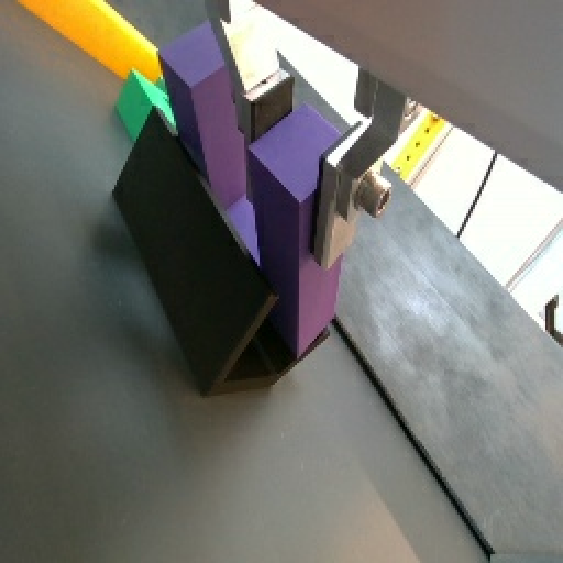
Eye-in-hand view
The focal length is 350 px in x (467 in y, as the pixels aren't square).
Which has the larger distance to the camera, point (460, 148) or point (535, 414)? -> point (460, 148)
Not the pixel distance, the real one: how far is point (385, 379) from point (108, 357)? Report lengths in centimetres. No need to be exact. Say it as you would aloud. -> twenty-eight centimetres
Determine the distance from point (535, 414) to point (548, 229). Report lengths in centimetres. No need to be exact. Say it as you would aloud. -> twenty-five centimetres
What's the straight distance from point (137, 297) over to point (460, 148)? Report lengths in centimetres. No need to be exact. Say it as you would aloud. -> fifty-nine centimetres
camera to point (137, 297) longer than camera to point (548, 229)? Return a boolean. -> false
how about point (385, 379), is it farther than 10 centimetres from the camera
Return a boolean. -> true
